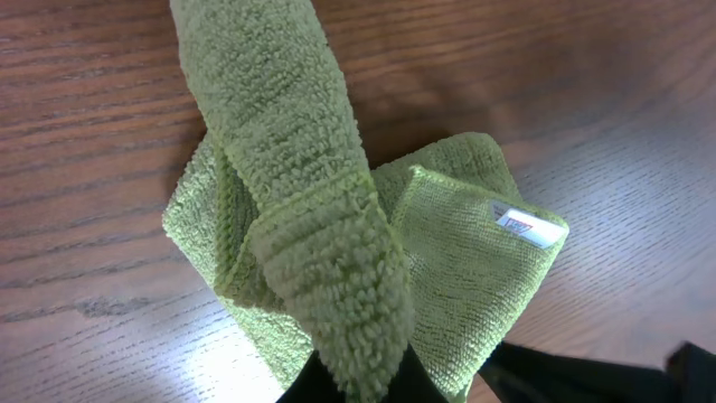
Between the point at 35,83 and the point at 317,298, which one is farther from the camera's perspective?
the point at 35,83

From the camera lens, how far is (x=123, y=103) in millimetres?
157

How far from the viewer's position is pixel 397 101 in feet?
0.665

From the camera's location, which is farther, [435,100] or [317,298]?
[435,100]

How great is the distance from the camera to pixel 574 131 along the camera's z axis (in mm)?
254

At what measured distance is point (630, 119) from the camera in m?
0.272

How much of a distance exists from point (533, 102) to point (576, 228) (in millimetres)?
107

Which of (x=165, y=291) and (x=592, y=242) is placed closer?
(x=165, y=291)

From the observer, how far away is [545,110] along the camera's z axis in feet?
0.790

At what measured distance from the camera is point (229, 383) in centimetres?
20.0

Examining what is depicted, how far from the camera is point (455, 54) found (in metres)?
0.210

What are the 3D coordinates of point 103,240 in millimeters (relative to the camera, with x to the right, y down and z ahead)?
(-118, 17, 165)

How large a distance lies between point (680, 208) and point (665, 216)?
0.021 meters

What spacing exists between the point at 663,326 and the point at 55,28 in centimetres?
49.4

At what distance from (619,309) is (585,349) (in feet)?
0.154

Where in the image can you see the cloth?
[459, 269]

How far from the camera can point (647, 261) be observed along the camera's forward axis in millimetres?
314

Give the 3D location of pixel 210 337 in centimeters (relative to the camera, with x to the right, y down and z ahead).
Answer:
(-8.0, 7.2, 19.1)
